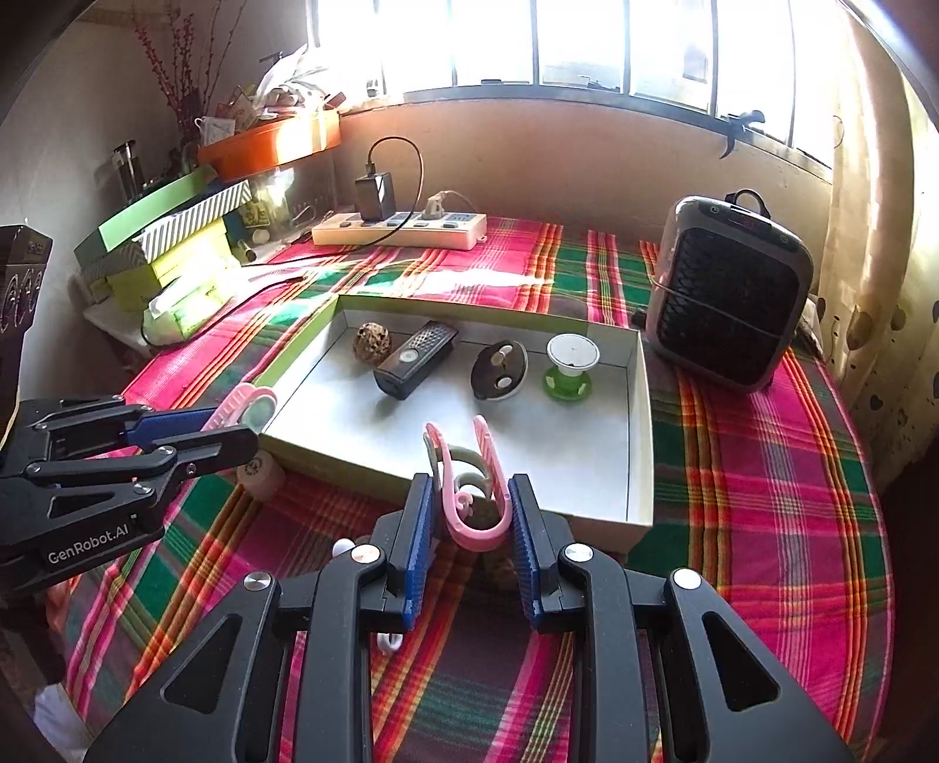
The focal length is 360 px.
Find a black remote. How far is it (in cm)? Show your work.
Position in the image: (428, 348)
Opposite edges: (383, 391), (448, 325)
Size in pixels = √((448 − 383)² + (391 − 325)²) = 93 px
Actual size ≈ 6.6 cm
Distance from the camera = focal length × actual size ÷ size in pixels = 360 × 6.6 ÷ 93 = 25.5 cm
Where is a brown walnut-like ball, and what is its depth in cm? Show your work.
Position in the image: (373, 340)
Opposite edges: (365, 363), (381, 326)
Size in pixels = √((381 − 365)² + (363 − 326)²) = 40 px
Actual size ≈ 3.0 cm
Distance from the camera = focal length × actual size ÷ size in pixels = 360 × 3.0 ÷ 40 = 27.0 cm
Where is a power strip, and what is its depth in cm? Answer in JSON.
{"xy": [458, 229], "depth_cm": 40.9}
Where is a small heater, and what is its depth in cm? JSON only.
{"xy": [732, 282], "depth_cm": 18.4}
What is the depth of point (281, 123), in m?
0.391
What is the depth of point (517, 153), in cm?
48.3
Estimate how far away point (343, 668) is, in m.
0.045
